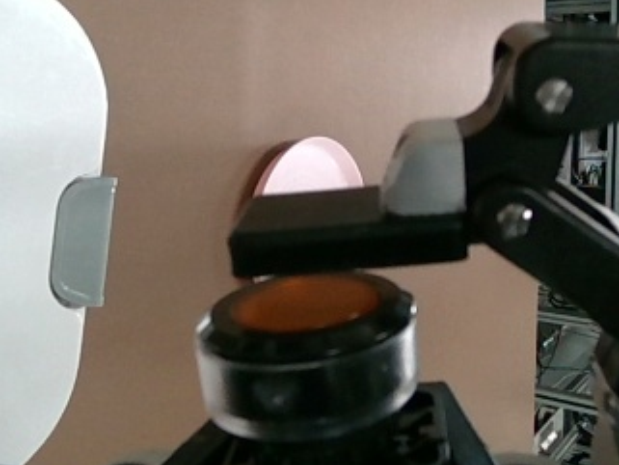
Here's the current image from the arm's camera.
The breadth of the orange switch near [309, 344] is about 3 cm.
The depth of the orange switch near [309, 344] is 11 cm.
